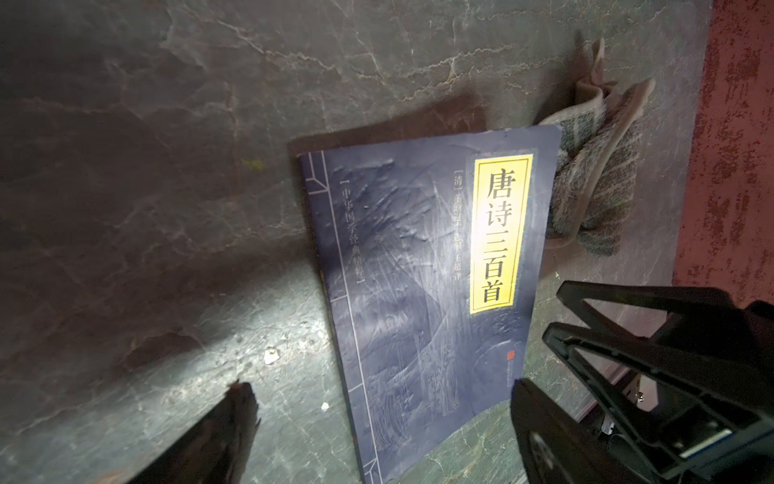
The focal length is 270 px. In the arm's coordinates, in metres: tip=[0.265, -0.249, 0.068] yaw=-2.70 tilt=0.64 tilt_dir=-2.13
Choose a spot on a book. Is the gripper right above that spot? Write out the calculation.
Book: at (428, 212)
Where the gripper would land: (333, 337)
Offset right in the picture ≈ 0.052 m
Offset up in the picture ≈ 0.056 m
Picture right, in the arm's axes = (cos(yaw), sin(yaw)) = (cos(-2.70), sin(-2.70)) = (-0.904, -0.427)
Picture up, in the arm's axes = (-sin(yaw), cos(yaw)) = (0.427, -0.904)
Move = offset right · picture right + offset up · picture up = 0.052 · (-0.904, -0.427) + 0.056 · (0.427, -0.904) = (-0.023, -0.073) m
New position = tip + move = (0.265, -0.249) + (-0.023, -0.073) = (0.242, -0.322) m
Length of the move = √((-0.023)² + (-0.073)²) = 0.077 m
Lined up (within 0.02 m)? 0.077 ≥ 0.02, so no
